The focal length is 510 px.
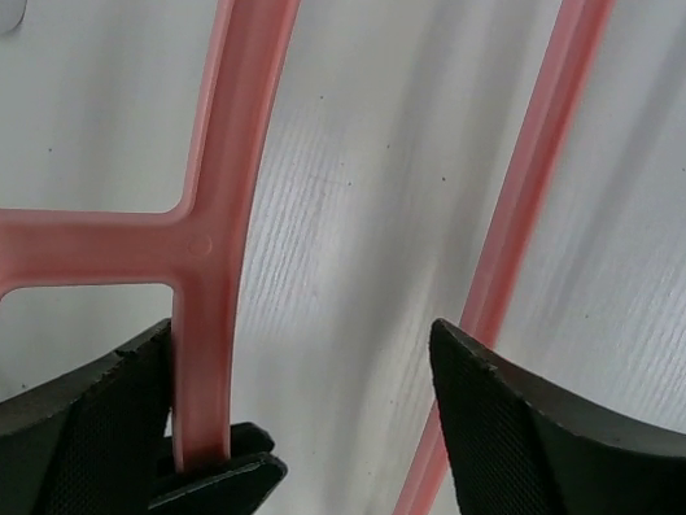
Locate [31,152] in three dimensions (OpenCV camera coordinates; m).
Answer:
(-0.201, -0.068, 0.316)

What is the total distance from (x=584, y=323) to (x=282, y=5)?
0.583ft

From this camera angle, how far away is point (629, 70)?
0.669ft

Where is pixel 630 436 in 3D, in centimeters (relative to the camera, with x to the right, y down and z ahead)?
(3.9, 2.4, 7.0)

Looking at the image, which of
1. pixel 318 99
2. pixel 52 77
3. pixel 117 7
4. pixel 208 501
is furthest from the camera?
pixel 52 77

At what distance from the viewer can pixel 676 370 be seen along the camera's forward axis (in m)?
0.210

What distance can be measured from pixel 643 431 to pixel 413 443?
0.187 meters

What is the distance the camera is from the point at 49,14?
0.299 m

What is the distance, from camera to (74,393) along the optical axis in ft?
0.281

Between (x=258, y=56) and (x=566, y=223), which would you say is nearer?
(x=258, y=56)

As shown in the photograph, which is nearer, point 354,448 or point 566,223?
point 566,223

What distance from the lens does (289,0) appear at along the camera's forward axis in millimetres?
114

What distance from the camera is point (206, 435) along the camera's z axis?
0.141 metres

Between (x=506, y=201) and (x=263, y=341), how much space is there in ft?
0.464

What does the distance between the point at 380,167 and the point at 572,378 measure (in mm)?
126

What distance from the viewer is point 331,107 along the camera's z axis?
246mm

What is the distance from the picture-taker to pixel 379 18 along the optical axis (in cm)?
23.4

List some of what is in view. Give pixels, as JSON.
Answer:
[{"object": "loose clothes hanger", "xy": [215, 125]}]
